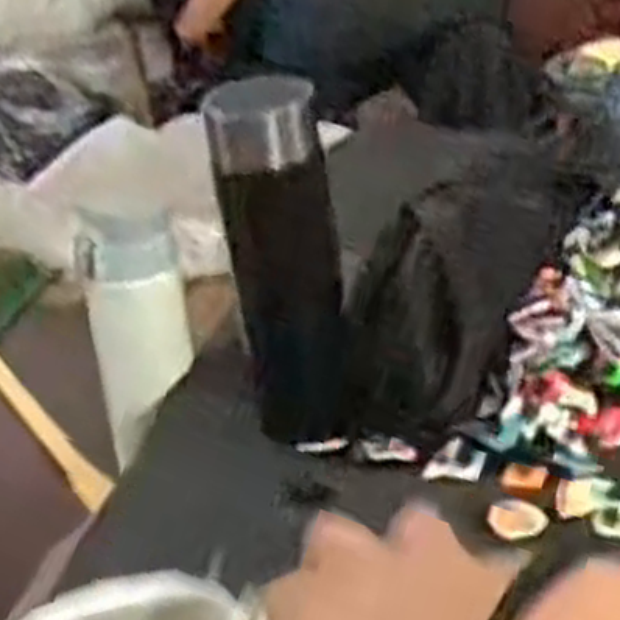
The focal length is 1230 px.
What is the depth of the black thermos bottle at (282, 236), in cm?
71.3
